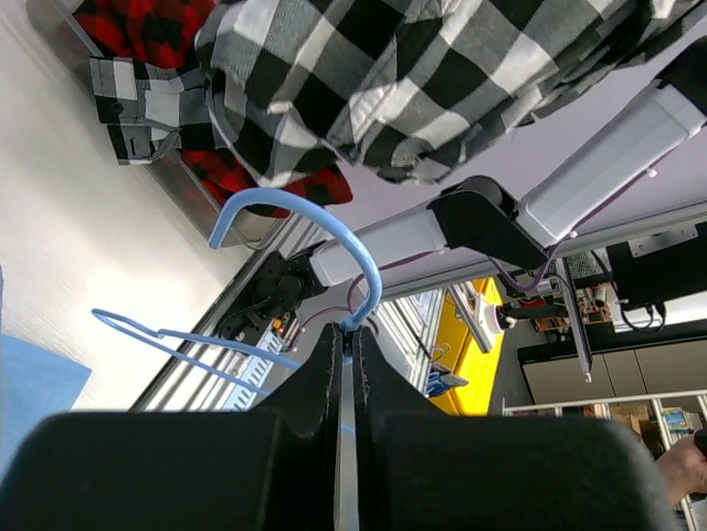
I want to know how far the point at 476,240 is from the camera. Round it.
49 cm.
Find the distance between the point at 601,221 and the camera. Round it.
79 cm.
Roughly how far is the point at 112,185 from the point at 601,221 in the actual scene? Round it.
80 cm.
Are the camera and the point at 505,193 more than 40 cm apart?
Yes.
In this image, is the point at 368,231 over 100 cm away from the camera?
No.
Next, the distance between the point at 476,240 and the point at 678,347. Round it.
465 cm.
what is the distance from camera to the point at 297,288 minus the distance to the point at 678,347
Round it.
-341 cm.
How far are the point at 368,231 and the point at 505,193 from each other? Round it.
18 cm.
